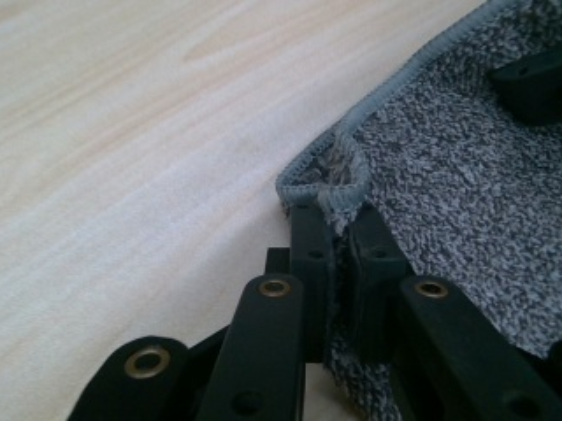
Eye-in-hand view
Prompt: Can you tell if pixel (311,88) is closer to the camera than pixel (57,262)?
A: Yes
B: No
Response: B

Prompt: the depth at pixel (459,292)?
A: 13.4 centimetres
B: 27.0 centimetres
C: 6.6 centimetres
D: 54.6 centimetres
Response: C

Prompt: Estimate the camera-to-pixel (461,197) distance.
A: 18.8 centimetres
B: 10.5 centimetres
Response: B

